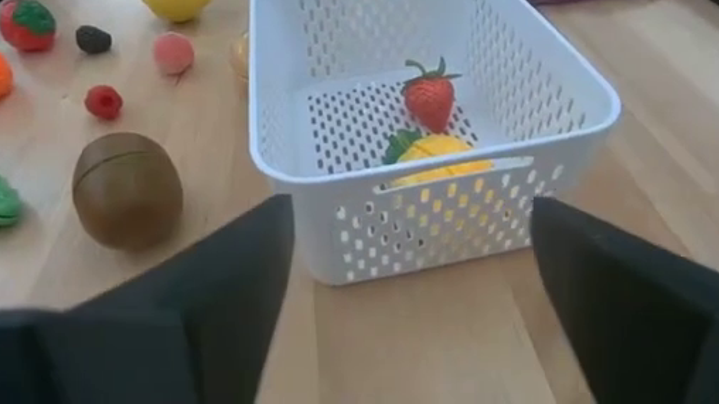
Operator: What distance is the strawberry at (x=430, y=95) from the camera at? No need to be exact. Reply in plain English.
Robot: The estimated depth of the strawberry at (x=430, y=95) from the camera is 30 cm.
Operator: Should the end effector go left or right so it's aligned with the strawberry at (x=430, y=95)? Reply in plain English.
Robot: In this image, the strawberry at (x=430, y=95) sits on the gripper's right.
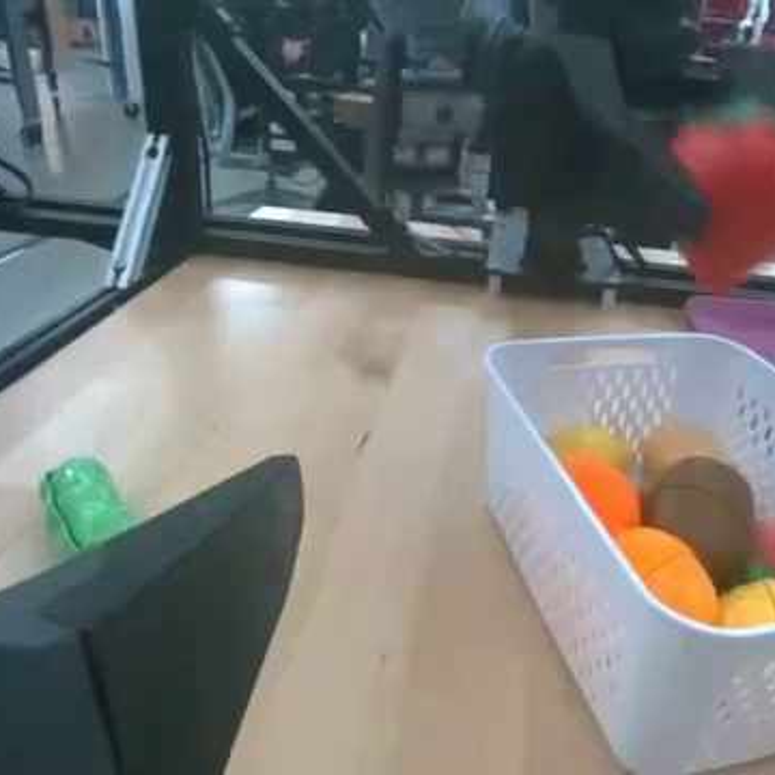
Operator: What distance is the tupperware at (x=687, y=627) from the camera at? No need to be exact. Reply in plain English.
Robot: The estimated depth of the tupperware at (x=687, y=627) from the camera is 21 cm.
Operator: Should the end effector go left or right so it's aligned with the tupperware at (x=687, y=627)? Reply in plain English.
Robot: In this image, the tupperware at (x=687, y=627) sits on the gripper's right.
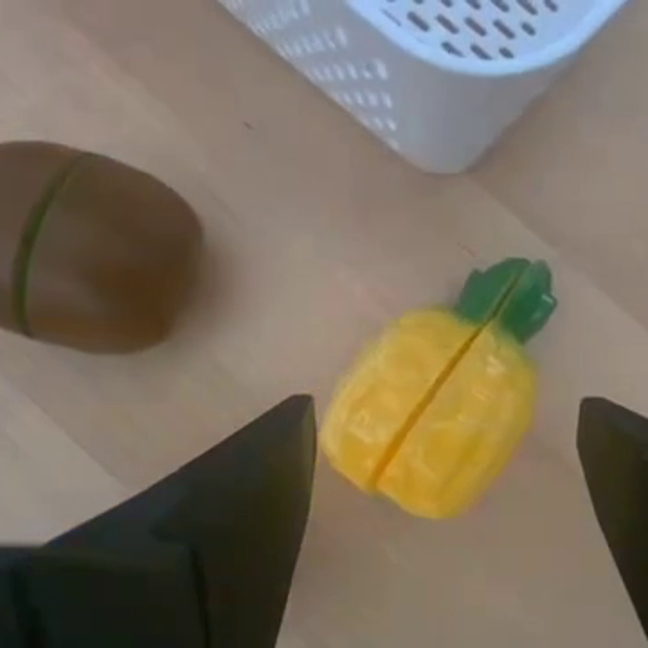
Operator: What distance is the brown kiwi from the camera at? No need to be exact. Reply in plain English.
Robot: The estimated depth of the brown kiwi from the camera is 14 cm.
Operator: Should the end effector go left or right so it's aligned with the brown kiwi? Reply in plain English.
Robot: In this image, the brown kiwi sits on the gripper's left.
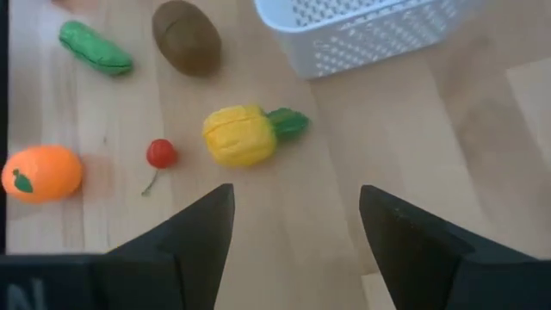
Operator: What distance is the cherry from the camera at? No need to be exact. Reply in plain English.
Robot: The estimated depth of the cherry from the camera is 24 cm.
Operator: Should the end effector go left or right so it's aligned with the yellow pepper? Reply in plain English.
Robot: In this image, the yellow pepper sits on the gripper's left.
